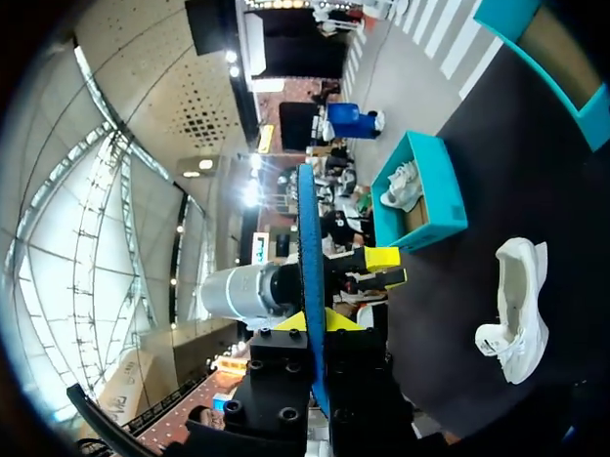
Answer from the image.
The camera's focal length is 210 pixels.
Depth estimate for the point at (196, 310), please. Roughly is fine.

557 centimetres.

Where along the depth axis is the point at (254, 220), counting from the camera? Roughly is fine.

741 centimetres.

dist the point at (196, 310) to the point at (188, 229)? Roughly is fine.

256 centimetres.

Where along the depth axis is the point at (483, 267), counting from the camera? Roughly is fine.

35 centimetres.

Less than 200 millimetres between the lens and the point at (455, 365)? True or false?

False.

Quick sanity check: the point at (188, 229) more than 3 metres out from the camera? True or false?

True.

